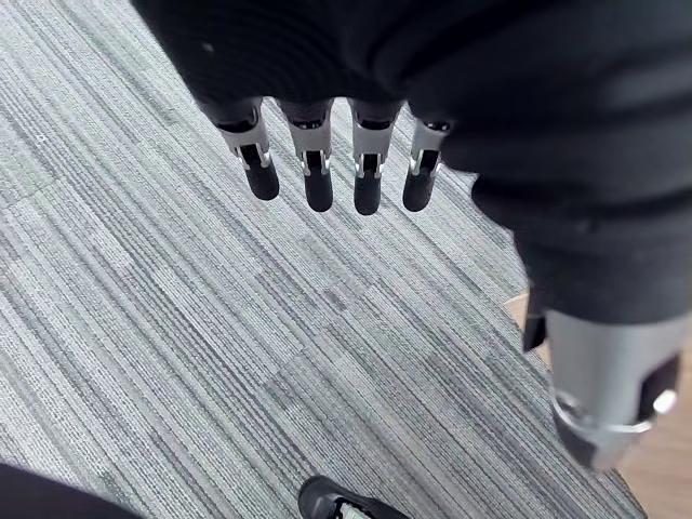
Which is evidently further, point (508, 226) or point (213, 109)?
point (213, 109)

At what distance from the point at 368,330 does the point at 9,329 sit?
0.511m

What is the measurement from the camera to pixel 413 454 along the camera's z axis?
0.498 metres

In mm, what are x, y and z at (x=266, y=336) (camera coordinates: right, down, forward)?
(-139, 105, 512)

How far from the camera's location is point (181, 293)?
1.668 feet

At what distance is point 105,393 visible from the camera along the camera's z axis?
44.8cm

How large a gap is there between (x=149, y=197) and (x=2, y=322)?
0.862ft

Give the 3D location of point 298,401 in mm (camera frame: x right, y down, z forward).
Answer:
(-85, 198, 491)

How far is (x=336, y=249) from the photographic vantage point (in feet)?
1.915

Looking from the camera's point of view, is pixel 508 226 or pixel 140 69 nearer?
pixel 508 226

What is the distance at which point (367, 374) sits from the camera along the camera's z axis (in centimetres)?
52.3

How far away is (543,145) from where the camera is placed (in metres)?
0.040

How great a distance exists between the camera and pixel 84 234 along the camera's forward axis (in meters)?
0.509

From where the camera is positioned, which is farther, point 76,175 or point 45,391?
point 76,175

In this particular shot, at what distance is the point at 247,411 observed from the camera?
1.555 ft

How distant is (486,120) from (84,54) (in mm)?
867

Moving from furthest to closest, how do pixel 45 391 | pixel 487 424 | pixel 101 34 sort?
pixel 101 34 → pixel 487 424 → pixel 45 391

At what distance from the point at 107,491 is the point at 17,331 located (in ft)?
0.826

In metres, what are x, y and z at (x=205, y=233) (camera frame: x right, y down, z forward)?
(-0.249, -0.061, 0.547)

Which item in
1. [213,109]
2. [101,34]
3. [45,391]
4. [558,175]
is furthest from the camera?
[101,34]

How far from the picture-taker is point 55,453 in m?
0.415

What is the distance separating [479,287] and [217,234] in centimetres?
47.9

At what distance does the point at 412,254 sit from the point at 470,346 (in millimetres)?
192
